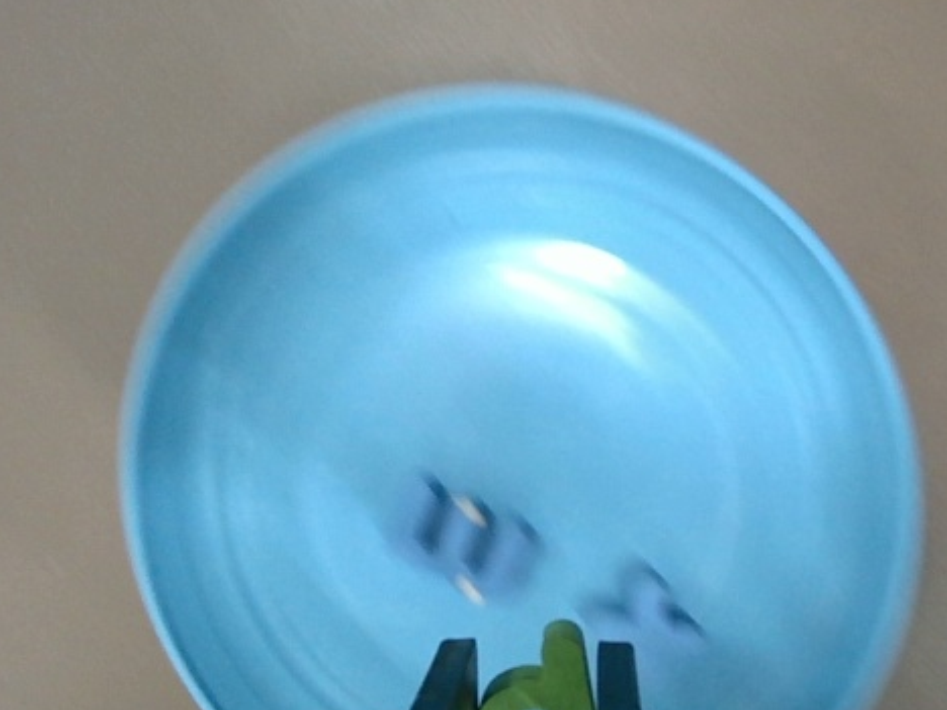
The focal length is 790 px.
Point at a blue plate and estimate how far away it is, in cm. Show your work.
Position in the image: (292, 292)
Opposite edges: (124, 427), (909, 423)
Apparent size = √((909 − 124)² + (427 − 423)²) = 785 px
True size ≈ 19.4 cm
Depth = focal length × true size / apparent size = 790 × 19.4 / 785 = 19.5 cm
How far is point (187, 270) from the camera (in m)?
0.195
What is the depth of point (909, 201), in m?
0.195
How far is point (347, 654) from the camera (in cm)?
22.4
